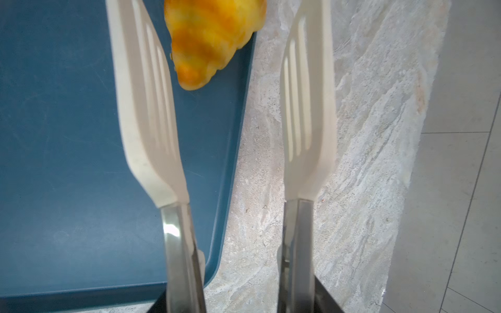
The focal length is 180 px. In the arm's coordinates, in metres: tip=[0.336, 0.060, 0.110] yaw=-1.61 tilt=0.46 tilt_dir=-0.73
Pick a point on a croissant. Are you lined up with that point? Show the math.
Croissant: pixel (214, 40)
Where the gripper would land: (212, 210)
Gap right in the picture ≈ -0.002 m
Gap up in the picture ≈ 0.134 m
Picture right, in the arm's axes = (cos(yaw), sin(yaw)) = (cos(-1.61), sin(-1.61)) = (-0.039, -0.999)
Picture up, in the arm's axes = (-sin(yaw), cos(yaw)) = (0.999, -0.039)
Move = gap right × picture right + gap up × picture up = -0.002 × (-0.039, -0.999) + 0.134 × (0.999, -0.039) = (0.134, -0.003) m
New position = tip + move = (0.336, 0.060) + (0.134, -0.003) = (0.470, 0.057) m
Length of the move = √(0.134² + (-0.003)²) = 0.134 m
Lined up (within 0.02 m)? 0.134 ≥ 0.02, so no
